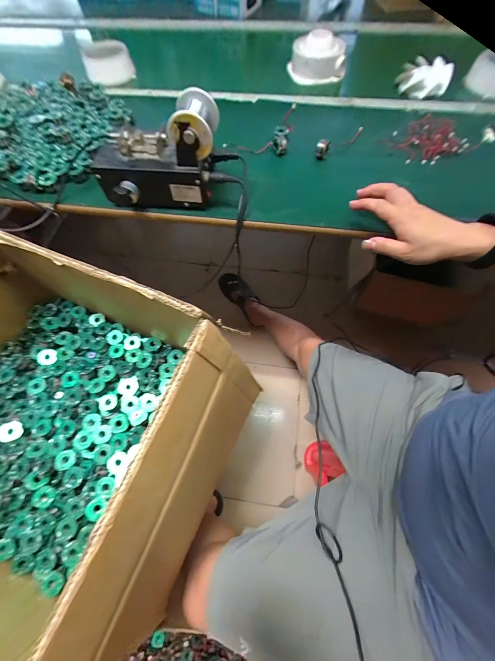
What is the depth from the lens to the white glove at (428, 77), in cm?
65.2
